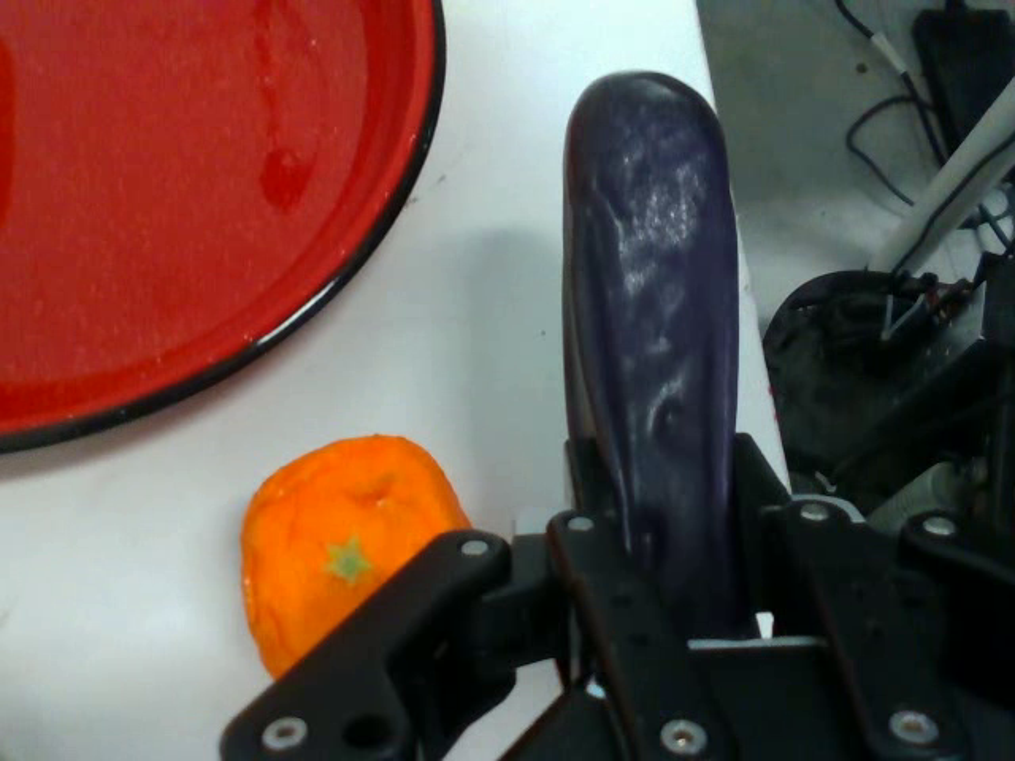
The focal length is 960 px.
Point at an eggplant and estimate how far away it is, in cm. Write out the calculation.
Pixel: (651, 287)
Endpoints: (565, 351), (736, 351)
Size in the image = 736 - 565 = 171 px
True size ~ 3.4 cm
Distance from the camera = focal length * true size / size in the image = 960 * 3.4 / 171 = 19.1 cm
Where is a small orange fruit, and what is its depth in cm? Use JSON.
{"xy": [340, 547], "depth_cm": 20.0}
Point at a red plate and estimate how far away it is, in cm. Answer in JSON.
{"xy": [160, 191], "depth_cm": 28.3}
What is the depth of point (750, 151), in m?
1.009
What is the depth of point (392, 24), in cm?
28.3
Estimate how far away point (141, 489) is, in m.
0.253
